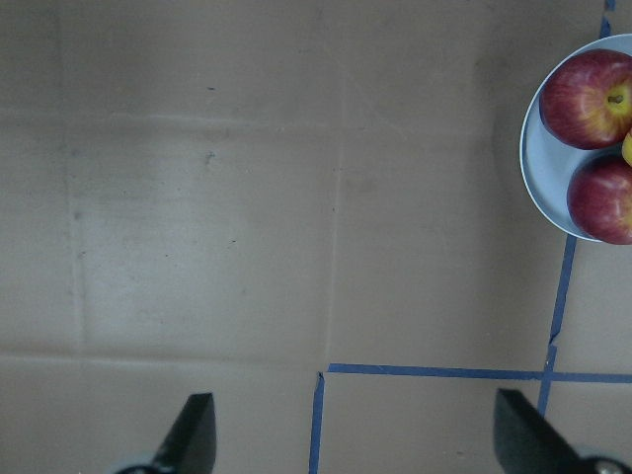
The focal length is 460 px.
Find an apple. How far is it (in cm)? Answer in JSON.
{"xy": [587, 94], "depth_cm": 35.2}
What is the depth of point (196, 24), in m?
0.401
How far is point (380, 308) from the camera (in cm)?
45.8
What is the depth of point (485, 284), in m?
0.455
